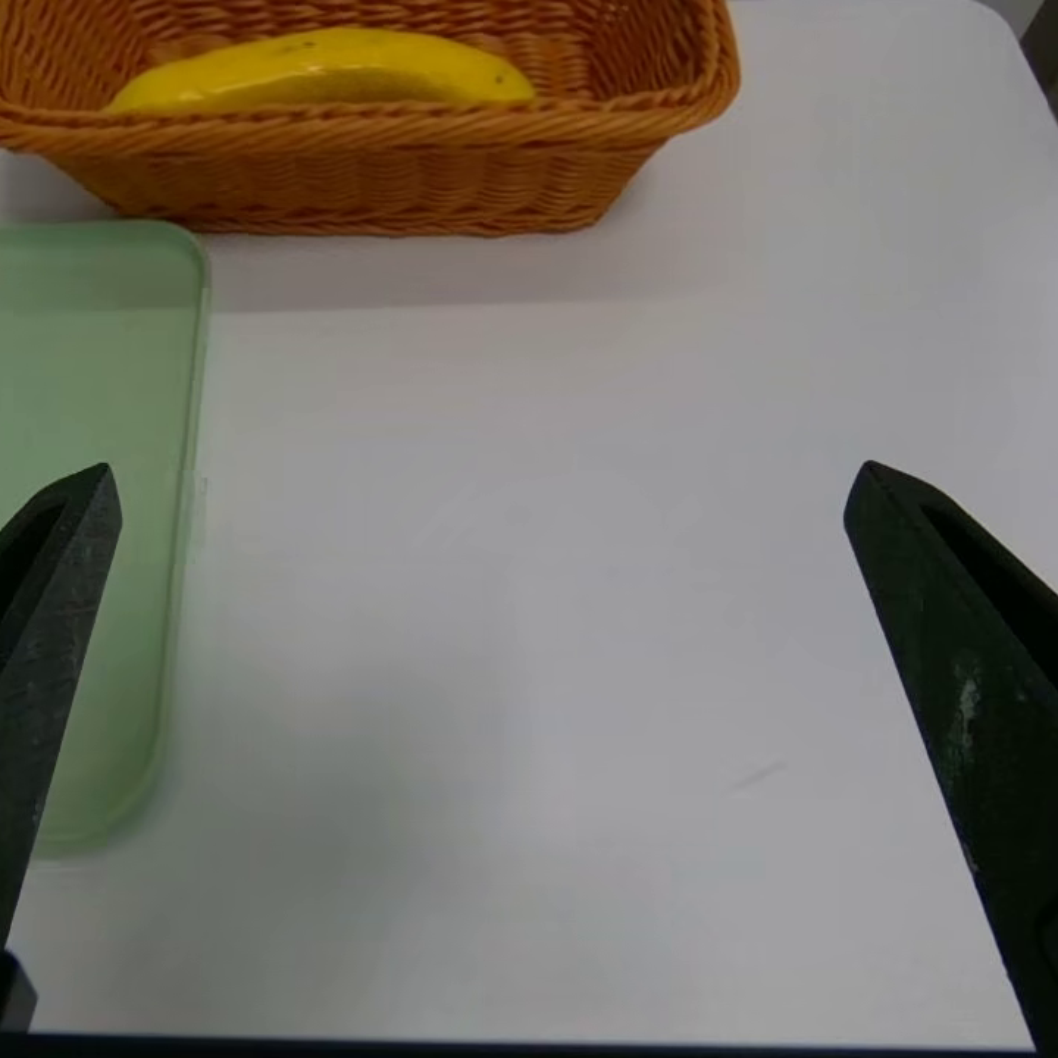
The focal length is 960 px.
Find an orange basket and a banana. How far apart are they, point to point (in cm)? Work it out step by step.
Orange basket: pixel (340, 166), depth ~ 37.6 cm
Banana: pixel (326, 63), depth ~ 41.2 cm
Difference across the image ~ 5.9 cm
Depth difference = 41.2 - 37.6 = 3.6 cm
Distance = sqrt(difference across the image**2 + depth difference**2) = sqrt(5.9**2 + 3.6**2) = 6.9 cm
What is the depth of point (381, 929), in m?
0.30
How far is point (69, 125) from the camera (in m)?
0.34
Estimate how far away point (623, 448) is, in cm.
37.9
